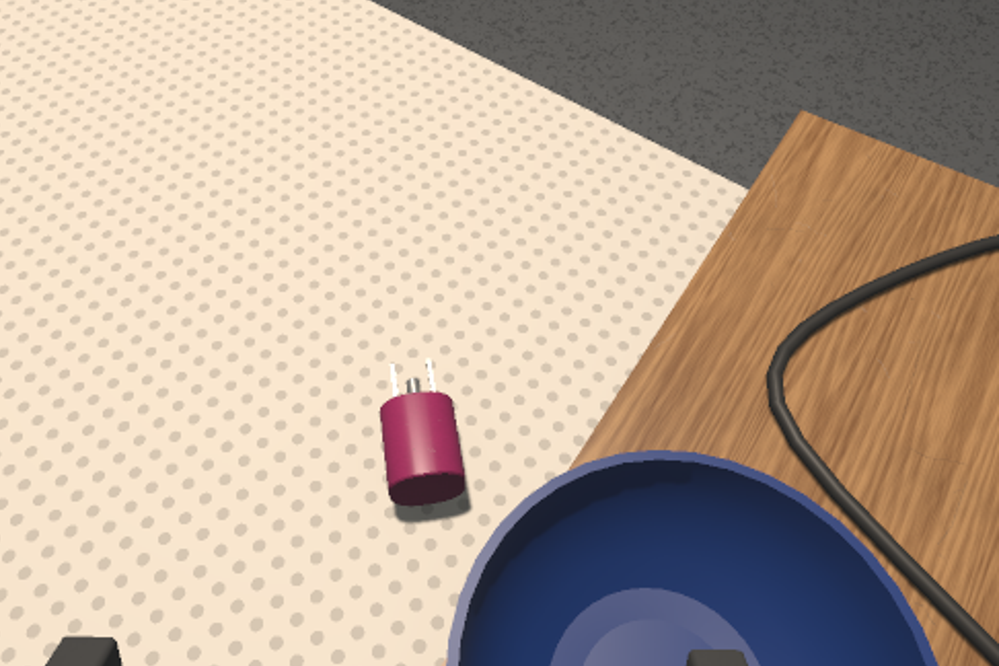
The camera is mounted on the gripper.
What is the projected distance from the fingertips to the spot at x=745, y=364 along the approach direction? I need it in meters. Approx. 0.172 m
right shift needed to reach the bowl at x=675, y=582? Yes
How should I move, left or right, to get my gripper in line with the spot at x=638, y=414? Right
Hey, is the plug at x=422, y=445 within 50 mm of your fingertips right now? No
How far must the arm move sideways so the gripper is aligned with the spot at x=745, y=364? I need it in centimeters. Right: 11.1 cm
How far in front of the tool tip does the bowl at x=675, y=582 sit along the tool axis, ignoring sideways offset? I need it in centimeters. Approx. 9.8 cm
